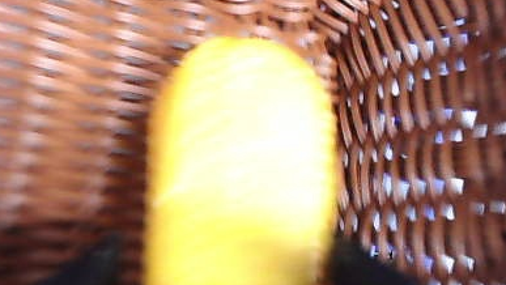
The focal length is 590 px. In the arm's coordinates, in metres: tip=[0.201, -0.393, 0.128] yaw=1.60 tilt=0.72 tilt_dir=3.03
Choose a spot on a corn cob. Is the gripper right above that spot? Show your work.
Corn cob: pixel (234, 222)
Spot straight below the gripper: (225, 251)
Offset right in the picture ≈ 0.000 m
Offset up in the picture ≈ 0.003 m
Picture right, in the arm's axes = (cos(yaw), sin(yaw)) = (cos(1.60), sin(1.60)) = (-0.029, 1.000)
Picture up, in the arm's axes = (-sin(yaw), cos(yaw)) = (-1.000, -0.029)
Move = offset right × picture right + offset up × picture up = 0.000 × (-0.029, 1.000) + 0.003 × (-1.000, -0.029) = (-0.003, 0.000) m
New position = tip + move = (0.201, -0.393) + (-0.003, 0.000) = (0.198, -0.393) m
Distance to move = √((-0.003)² + 0.000²) = 0.003 m
Lined up (within 0.02 m)? 0.003 < 0.02, so yes
